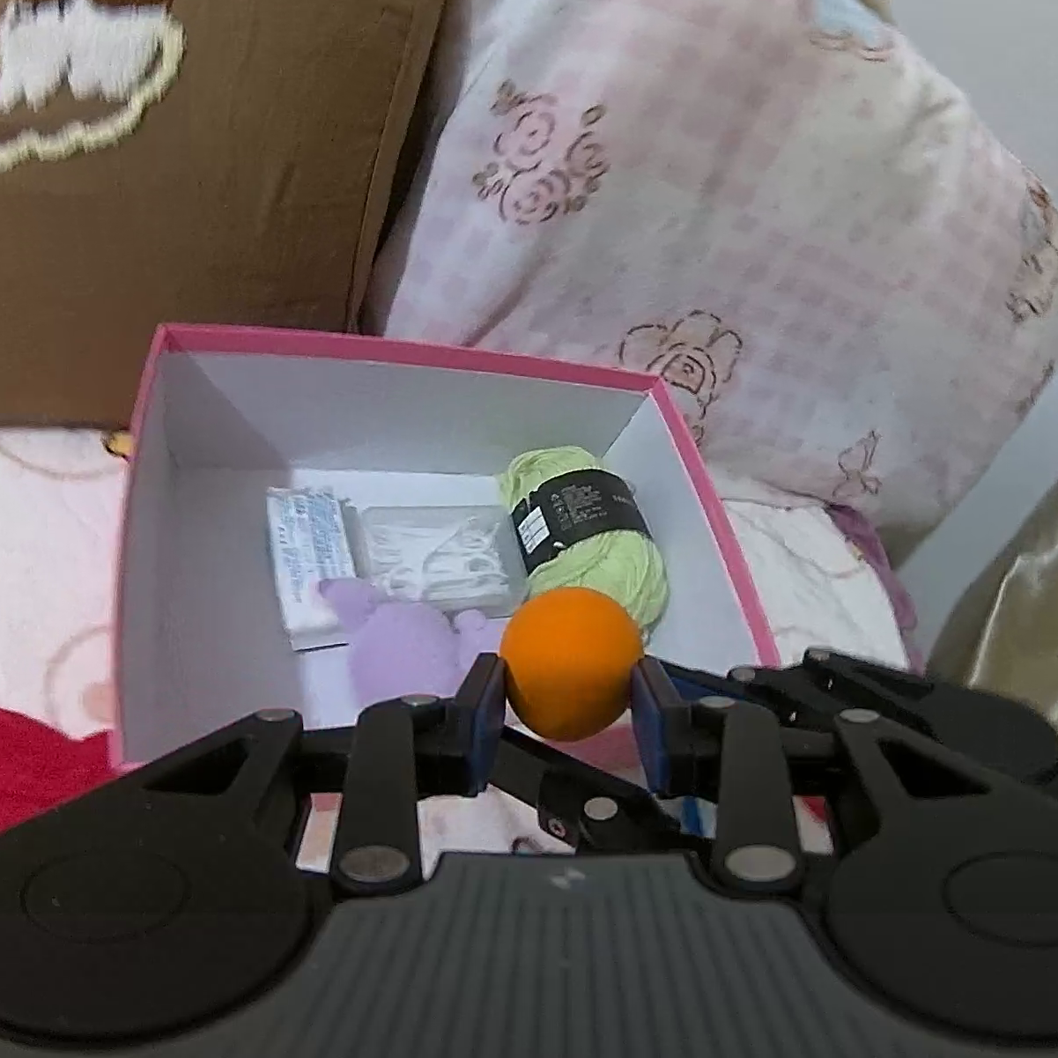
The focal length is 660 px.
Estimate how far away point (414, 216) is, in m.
0.36
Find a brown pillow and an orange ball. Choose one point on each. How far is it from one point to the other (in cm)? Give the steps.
Brown pillow: at (116, 197), depth: about 23.5 cm
Orange ball: at (570, 664), depth: about 15.1 cm
Offset in the image plane: about 28.8 cm
Depth offset = 23.5 - 15.1 = 8.4 cm
Straight-line distance = sqrt(offset in the image plane^2 + depth offset^2) = sqrt(28.8^2 + 8.4^2) = 30.0 cm
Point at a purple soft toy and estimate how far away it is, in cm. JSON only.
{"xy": [398, 638], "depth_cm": 30.9}
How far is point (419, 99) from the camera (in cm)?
32.5
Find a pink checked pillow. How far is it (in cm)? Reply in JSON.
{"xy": [733, 224], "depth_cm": 37.0}
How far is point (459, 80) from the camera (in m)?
0.31
